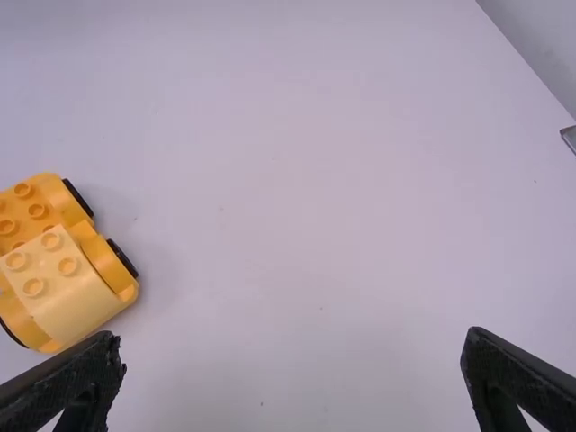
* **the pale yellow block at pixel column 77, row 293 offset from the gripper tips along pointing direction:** 0.065 metres
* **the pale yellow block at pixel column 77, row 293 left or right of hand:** left
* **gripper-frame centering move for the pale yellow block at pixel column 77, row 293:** 0.102 metres left; 0.032 metres down
